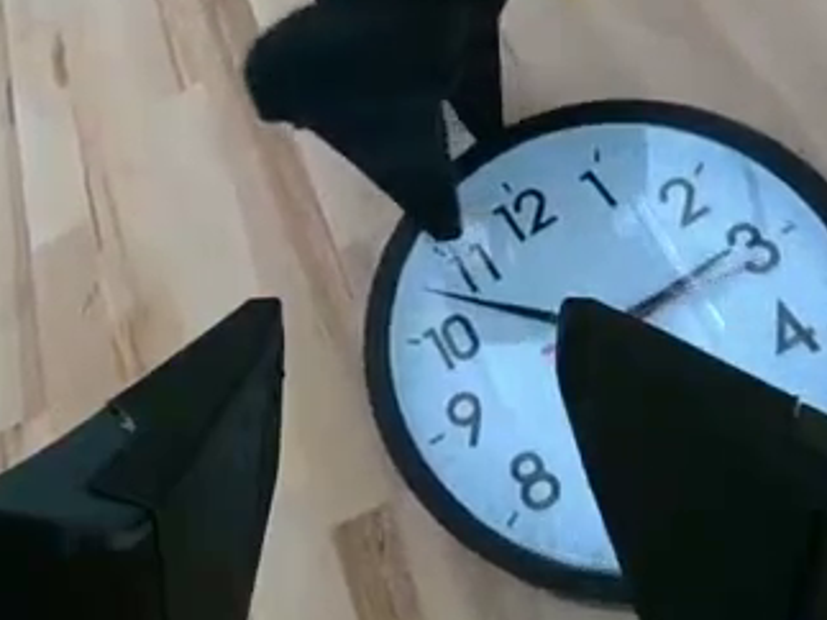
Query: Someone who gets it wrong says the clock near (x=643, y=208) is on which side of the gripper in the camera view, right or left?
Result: left
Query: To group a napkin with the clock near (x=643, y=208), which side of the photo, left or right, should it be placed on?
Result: right
